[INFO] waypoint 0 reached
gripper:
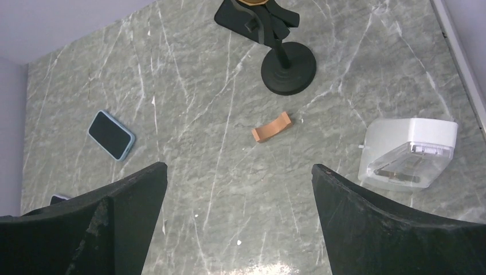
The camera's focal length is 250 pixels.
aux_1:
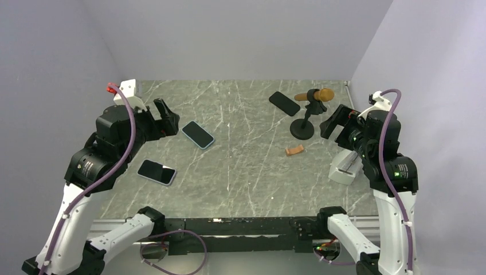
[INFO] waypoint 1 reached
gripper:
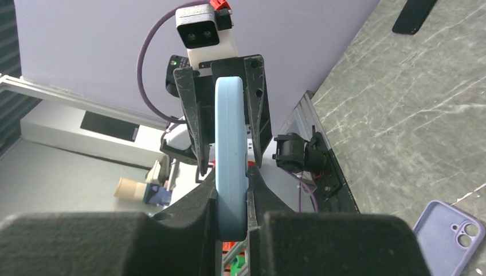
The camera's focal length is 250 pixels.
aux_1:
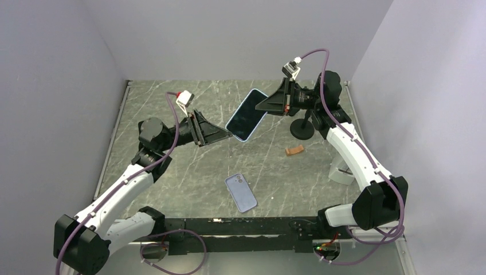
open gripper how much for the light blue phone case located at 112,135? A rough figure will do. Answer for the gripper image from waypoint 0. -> About 8 centimetres across.
